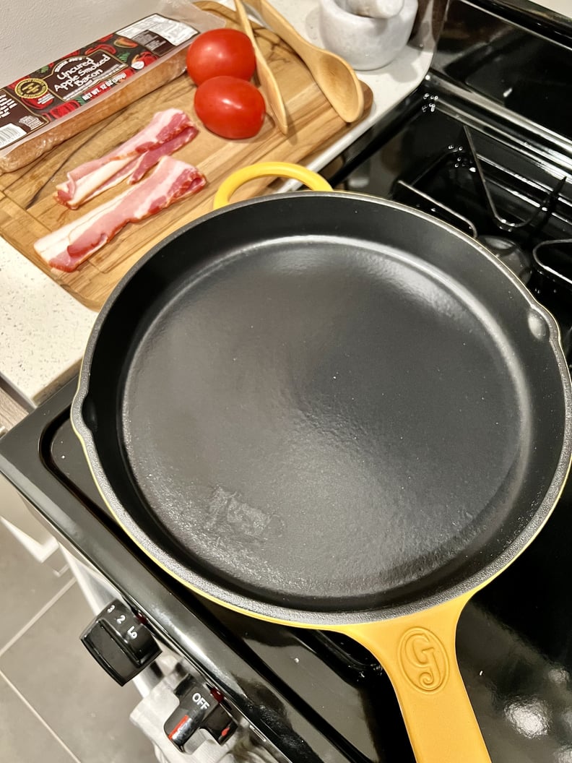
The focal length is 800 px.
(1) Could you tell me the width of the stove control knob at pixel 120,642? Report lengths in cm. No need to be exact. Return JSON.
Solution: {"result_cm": 4}
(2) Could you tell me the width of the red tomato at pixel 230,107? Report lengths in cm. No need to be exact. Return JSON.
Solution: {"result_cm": 7}
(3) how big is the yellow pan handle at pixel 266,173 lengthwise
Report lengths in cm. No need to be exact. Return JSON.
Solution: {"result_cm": 8}
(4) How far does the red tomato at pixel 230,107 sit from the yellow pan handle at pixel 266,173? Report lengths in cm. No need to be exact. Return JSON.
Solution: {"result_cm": 14}
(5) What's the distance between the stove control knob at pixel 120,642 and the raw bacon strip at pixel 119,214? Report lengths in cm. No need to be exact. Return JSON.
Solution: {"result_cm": 36}
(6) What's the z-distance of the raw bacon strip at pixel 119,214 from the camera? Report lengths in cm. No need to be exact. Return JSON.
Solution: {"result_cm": 69}
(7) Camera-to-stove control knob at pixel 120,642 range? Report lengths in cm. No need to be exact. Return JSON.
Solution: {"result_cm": 55}
